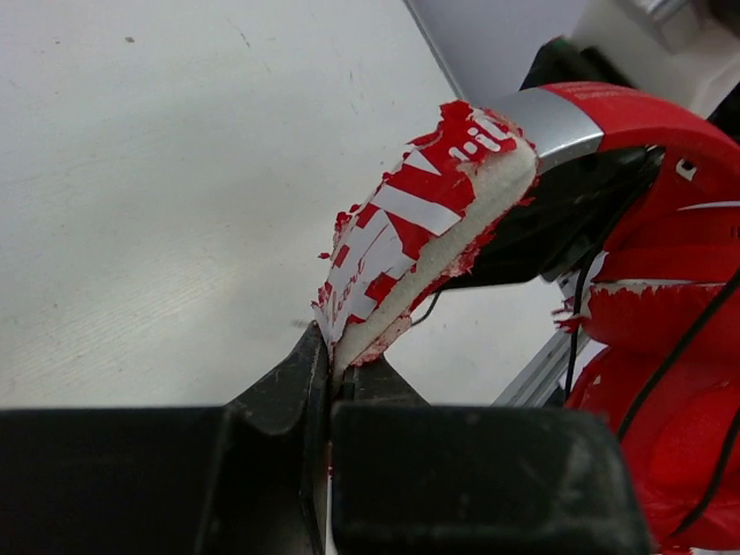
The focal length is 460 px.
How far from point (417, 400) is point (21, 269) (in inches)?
12.83

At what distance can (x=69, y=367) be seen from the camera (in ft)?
0.999

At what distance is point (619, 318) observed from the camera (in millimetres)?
158

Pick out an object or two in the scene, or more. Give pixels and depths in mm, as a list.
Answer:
- red cups (648, 322): 151 mm

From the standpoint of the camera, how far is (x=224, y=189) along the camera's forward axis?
1.313ft

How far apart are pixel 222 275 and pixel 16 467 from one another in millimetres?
359

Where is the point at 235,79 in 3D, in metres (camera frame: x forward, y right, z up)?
(0.435, -0.121, 0.195)

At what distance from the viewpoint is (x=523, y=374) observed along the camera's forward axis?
1.816ft

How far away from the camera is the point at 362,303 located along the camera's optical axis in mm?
95

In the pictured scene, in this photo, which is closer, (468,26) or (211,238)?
(211,238)

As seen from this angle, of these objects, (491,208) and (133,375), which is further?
(133,375)

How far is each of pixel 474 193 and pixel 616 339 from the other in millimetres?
115

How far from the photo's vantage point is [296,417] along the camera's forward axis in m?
0.073

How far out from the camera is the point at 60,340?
0.305 meters

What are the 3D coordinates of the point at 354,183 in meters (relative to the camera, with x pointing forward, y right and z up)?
(0.483, -0.007, 0.105)

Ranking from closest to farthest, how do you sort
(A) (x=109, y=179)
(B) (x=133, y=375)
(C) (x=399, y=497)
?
(C) (x=399, y=497) < (B) (x=133, y=375) < (A) (x=109, y=179)

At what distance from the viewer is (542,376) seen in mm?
569
